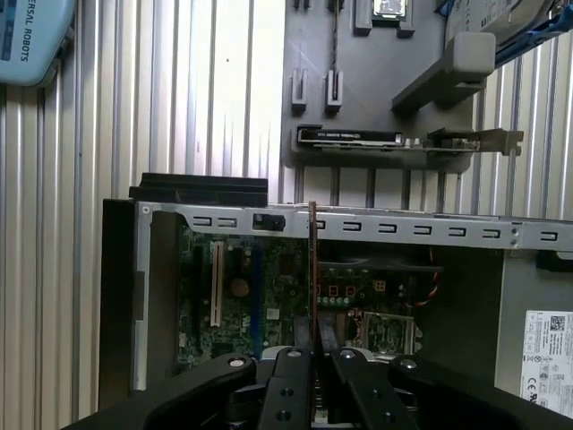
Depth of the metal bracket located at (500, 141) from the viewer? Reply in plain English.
The distance from the camera to the metal bracket located at (500, 141) is 10.8 in.

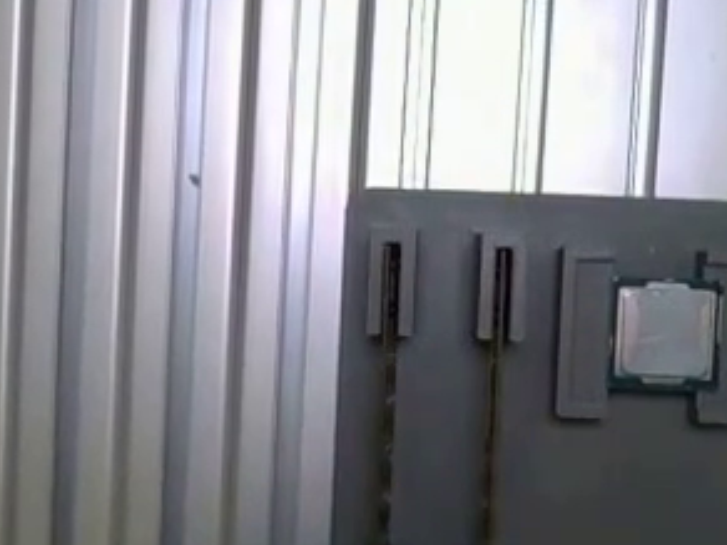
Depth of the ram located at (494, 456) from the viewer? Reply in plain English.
The distance from the camera to the ram located at (494, 456) is 13.2 in.

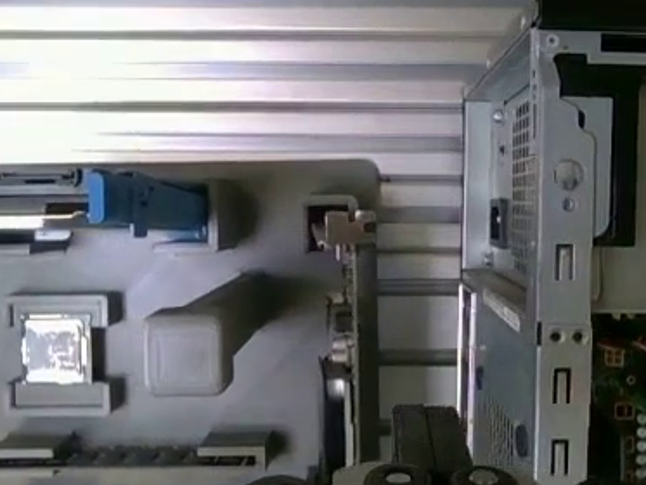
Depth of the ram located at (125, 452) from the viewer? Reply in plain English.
The distance from the camera to the ram located at (125, 452) is 15.0 in.

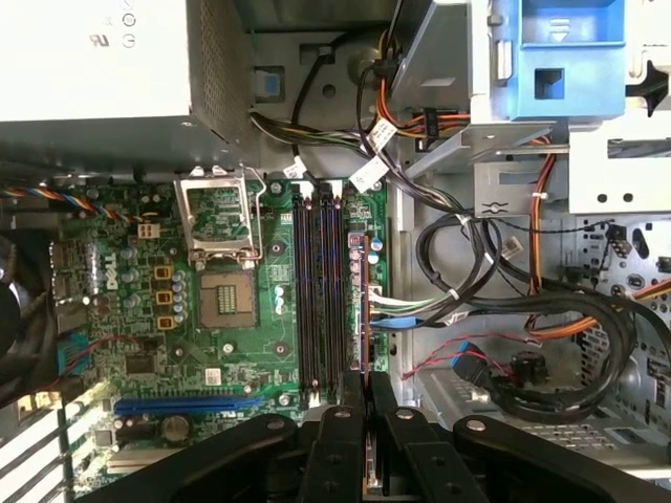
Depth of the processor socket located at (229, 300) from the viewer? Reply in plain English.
The distance from the camera to the processor socket located at (229, 300) is 12.0 in.

